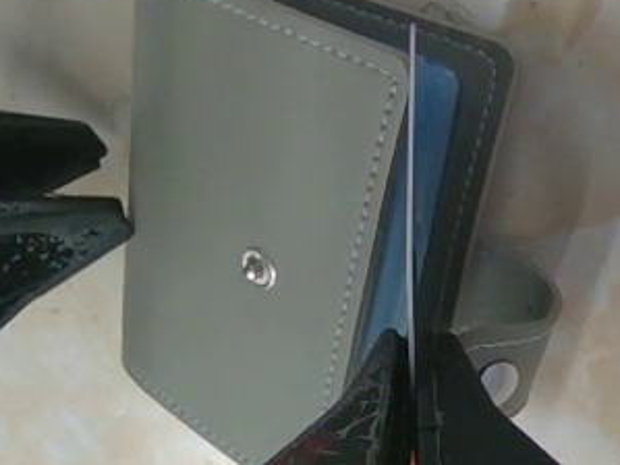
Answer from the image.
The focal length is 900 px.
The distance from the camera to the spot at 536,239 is 7.0 inches.
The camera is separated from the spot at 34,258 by 7.8 inches.
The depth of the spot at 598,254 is 6.7 inches.
